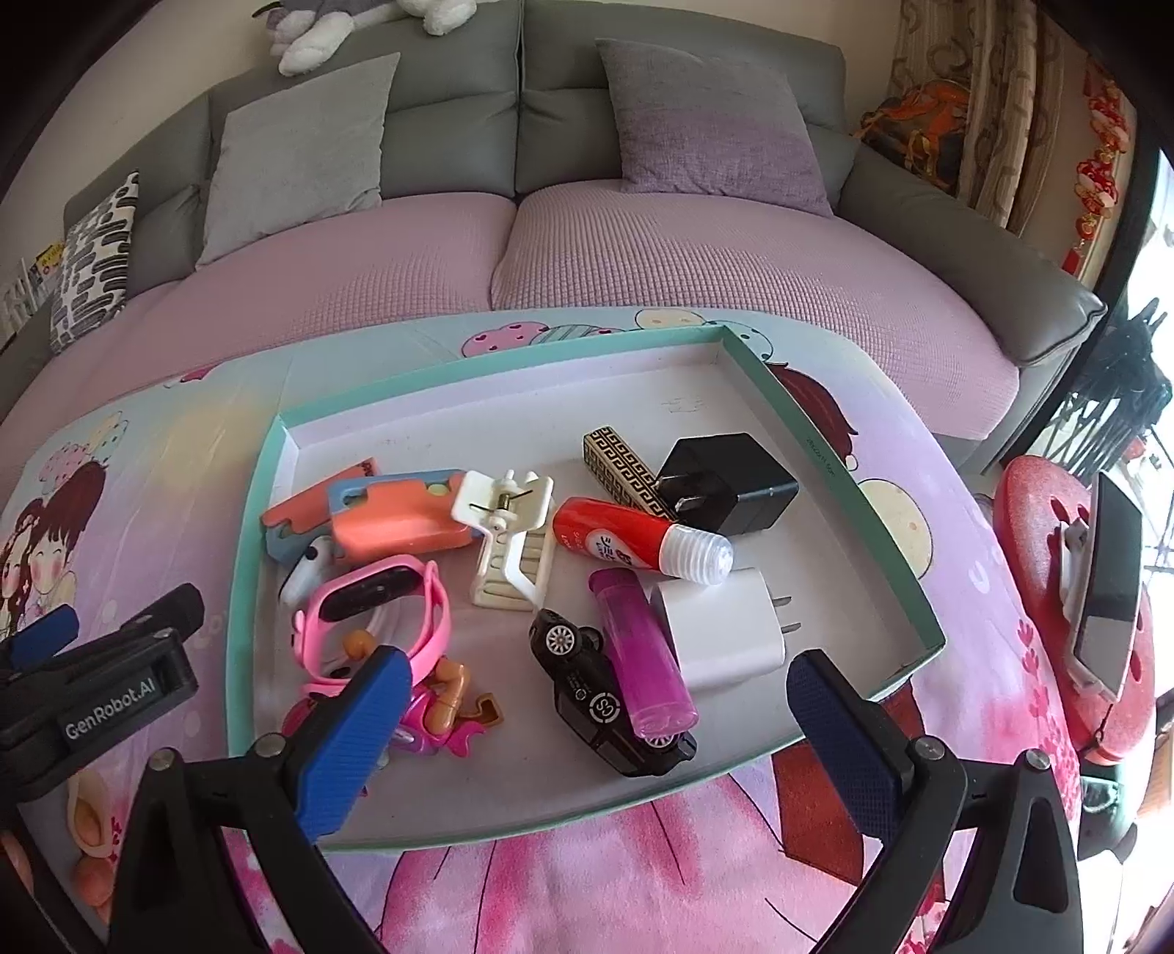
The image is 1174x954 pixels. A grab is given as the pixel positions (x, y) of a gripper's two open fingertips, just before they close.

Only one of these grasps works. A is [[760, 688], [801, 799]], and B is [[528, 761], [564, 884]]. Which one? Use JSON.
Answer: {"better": "B", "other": "off_balance"}

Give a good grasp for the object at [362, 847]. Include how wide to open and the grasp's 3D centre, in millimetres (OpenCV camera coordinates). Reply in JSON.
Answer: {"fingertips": [[529, 793], [549, 856]], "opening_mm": 25, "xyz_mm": [-20, 107, 131]}

